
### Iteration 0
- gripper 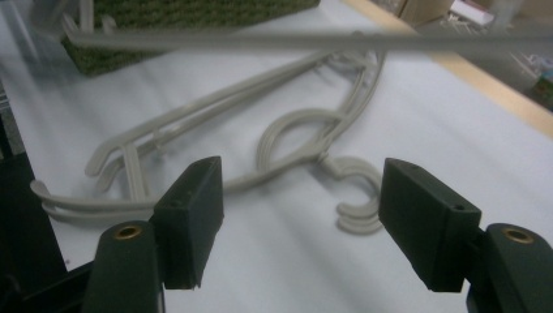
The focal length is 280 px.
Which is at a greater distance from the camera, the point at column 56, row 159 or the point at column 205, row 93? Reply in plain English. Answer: The point at column 205, row 93 is deeper.

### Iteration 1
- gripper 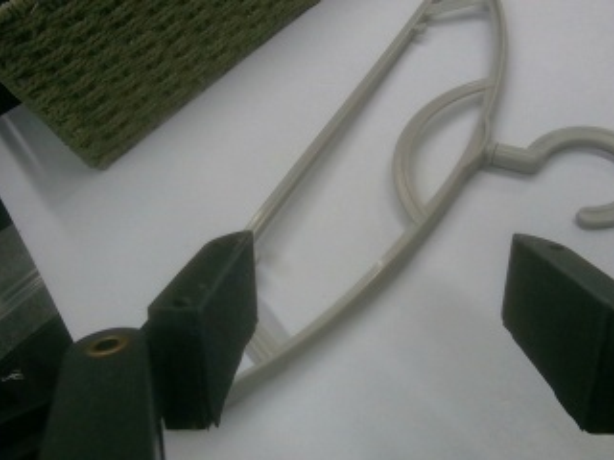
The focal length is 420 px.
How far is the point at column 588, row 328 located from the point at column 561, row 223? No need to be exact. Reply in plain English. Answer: They're about 15 cm apart.
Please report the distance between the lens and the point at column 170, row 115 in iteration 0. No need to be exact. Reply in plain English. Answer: 25 cm, roughly.

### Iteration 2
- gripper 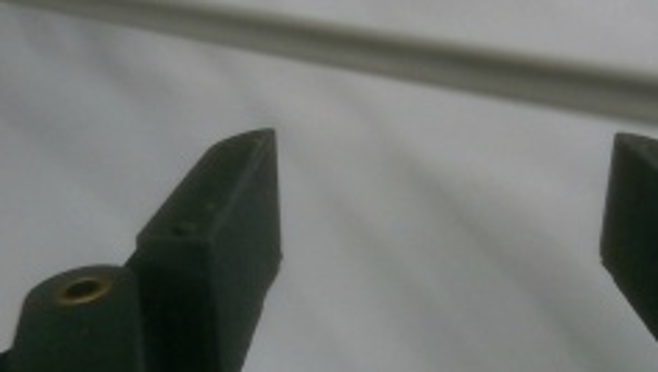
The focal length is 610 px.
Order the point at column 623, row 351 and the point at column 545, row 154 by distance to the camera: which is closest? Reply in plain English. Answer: It looks like the point at column 623, row 351 is nearer.
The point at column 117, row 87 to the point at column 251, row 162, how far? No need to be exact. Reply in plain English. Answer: They're about 19 cm apart.
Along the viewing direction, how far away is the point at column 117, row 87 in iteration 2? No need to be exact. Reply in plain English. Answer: 26 cm from the camera.
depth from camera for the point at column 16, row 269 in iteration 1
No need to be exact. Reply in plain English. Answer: Close to 126 cm.
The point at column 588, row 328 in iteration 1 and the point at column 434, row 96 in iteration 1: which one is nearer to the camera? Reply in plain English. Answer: It looks like the point at column 588, row 328 in iteration 1 is nearer.
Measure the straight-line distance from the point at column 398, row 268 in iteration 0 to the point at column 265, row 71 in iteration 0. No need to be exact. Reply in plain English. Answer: That's roughly 27 cm.
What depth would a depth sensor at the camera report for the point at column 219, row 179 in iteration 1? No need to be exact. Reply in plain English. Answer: It's 30 cm away.
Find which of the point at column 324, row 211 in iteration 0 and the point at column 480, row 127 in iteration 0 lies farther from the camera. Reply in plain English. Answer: That's the point at column 480, row 127 in iteration 0.
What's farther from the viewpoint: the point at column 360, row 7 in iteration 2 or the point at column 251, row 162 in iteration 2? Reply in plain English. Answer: The point at column 360, row 7 in iteration 2 lies farther out.
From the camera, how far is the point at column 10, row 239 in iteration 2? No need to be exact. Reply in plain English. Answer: Around 23 cm.
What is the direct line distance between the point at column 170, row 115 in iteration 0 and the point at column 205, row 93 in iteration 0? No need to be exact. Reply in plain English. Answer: About 8 cm, straight-line.
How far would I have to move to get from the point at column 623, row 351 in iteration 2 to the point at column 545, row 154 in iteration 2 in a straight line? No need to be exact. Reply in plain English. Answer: roughly 8 cm
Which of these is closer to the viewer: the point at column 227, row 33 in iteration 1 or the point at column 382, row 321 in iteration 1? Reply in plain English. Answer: Closer: the point at column 382, row 321 in iteration 1
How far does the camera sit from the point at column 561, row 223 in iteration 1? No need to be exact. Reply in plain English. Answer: Roughly 20 cm from the viewpoint.
